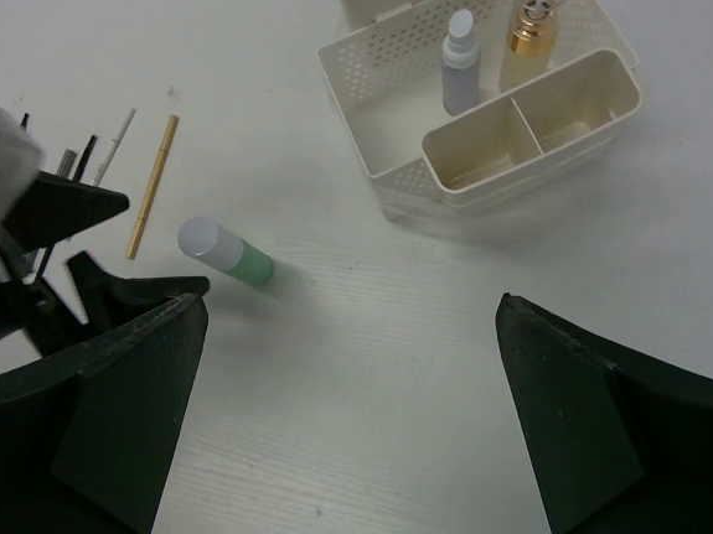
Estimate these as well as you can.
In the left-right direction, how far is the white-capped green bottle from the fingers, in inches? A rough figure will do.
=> Left by 3 inches.
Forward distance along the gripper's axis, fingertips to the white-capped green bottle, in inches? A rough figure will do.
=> 5 inches.
